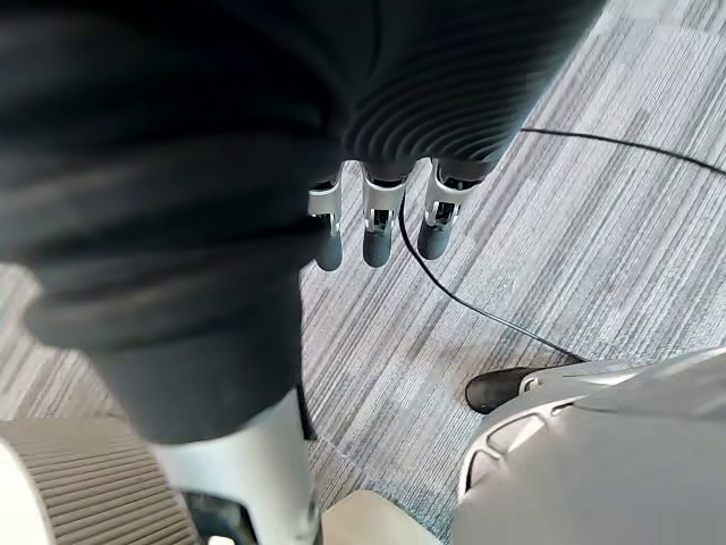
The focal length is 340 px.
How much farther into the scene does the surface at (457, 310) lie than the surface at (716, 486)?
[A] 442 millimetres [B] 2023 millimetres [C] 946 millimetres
A
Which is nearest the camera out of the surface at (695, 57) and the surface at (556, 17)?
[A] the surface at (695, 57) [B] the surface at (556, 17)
B
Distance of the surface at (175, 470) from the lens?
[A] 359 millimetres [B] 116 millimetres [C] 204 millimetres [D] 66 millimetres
D
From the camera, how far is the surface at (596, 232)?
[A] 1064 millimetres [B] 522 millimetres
B
